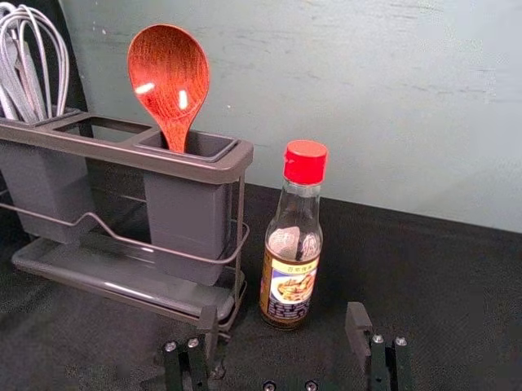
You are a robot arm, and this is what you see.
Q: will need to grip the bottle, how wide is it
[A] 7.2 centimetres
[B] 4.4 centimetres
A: [B] 4.4 centimetres
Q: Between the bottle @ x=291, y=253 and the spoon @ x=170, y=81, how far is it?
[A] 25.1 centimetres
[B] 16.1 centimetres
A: [B] 16.1 centimetres
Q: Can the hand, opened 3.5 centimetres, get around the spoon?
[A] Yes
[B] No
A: [B] No
